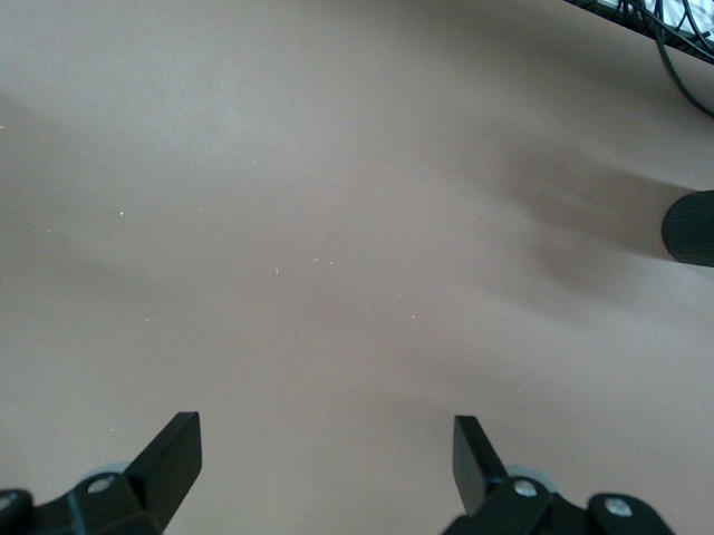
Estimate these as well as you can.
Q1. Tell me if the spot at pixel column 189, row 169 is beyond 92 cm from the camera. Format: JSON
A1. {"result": false}

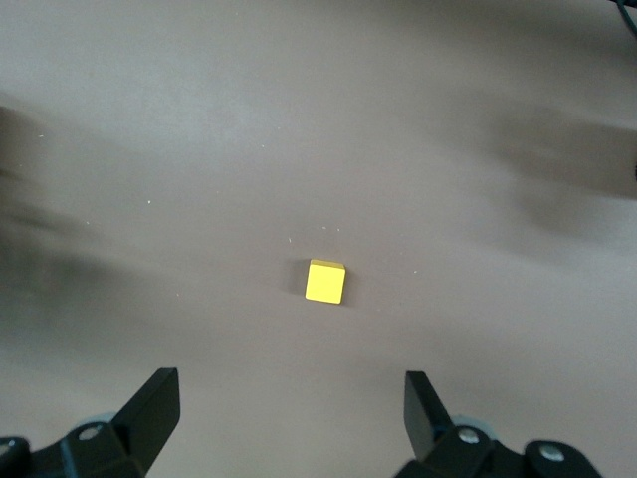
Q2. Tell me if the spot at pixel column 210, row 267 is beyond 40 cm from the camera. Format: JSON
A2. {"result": true}

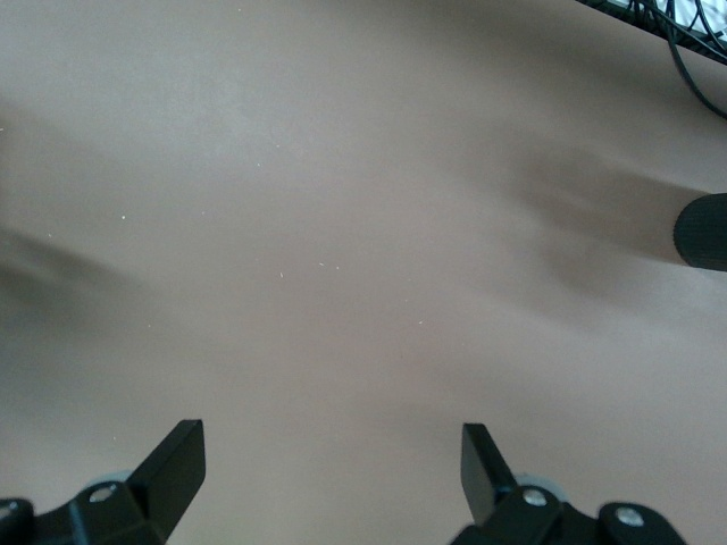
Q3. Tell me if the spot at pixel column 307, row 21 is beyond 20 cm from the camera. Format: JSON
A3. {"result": true}

